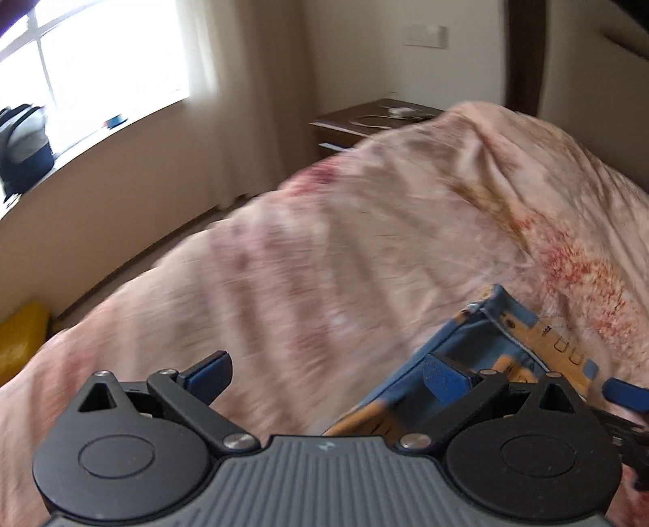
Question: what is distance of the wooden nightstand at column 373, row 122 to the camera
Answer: It's roughly 89.0 centimeters from the lens.

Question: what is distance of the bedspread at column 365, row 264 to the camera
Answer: It's roughly 27.3 centimeters from the lens.

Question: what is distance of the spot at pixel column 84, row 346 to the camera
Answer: It's roughly 22.9 centimeters from the lens.

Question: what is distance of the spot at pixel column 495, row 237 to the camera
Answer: It's roughly 26.6 centimeters from the lens.

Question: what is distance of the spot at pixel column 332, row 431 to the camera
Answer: It's roughly 18.1 centimeters from the lens.

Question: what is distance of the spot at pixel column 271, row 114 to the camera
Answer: It's roughly 129.2 centimeters from the lens.

